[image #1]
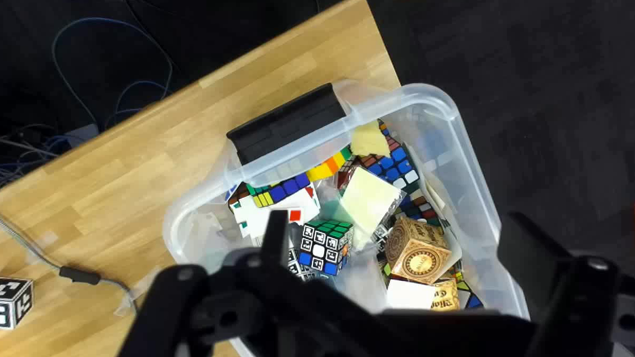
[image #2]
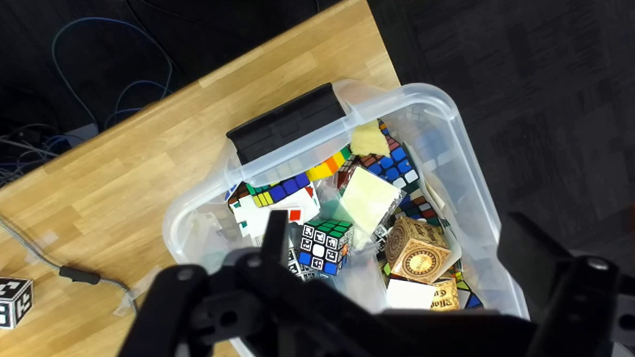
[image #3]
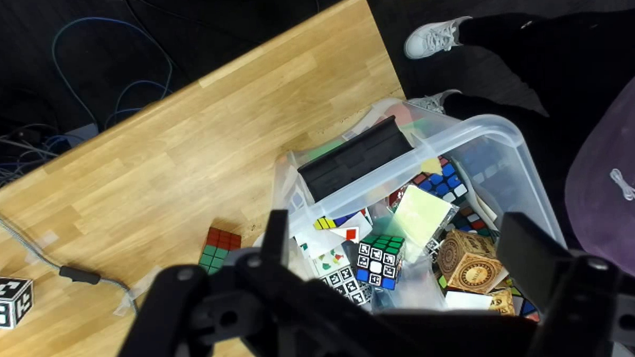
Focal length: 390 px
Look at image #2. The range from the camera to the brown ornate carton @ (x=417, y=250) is 0.5 metres.
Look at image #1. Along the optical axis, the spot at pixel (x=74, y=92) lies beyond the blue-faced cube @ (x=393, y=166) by 0.7 metres.
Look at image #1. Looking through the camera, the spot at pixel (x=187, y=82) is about 1.3 metres away.
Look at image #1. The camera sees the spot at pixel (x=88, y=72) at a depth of 1.2 metres.
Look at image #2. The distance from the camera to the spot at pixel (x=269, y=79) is 0.6 metres.
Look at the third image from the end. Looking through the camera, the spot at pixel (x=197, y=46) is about 1.3 metres away.
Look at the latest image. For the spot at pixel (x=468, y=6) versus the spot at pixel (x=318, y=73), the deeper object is the spot at pixel (x=468, y=6).
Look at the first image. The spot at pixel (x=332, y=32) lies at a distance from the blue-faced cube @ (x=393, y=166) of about 0.2 metres.
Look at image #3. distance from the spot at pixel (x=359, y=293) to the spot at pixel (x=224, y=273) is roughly 0.5 metres
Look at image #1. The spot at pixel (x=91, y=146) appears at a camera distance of 0.6 metres.
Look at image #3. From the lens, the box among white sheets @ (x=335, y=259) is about 0.6 metres away.
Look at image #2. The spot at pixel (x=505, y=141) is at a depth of 1.5 metres.
